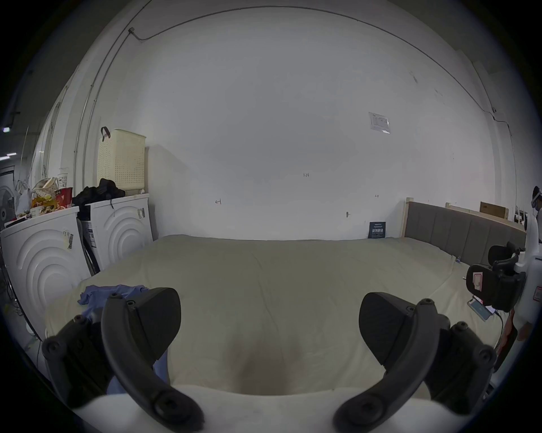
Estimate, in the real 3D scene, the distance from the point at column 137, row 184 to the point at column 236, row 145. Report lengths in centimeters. Estimated: 85.4 cm.
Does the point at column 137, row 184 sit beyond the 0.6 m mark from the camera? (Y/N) Y
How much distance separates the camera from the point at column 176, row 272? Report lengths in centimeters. The point at column 176, row 272 sits about 60.5 cm away.
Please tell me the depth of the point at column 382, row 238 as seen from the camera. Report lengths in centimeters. Maybe 108.1 cm.
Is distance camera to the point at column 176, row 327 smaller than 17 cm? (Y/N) Y
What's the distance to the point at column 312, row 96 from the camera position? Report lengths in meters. 0.978 m.
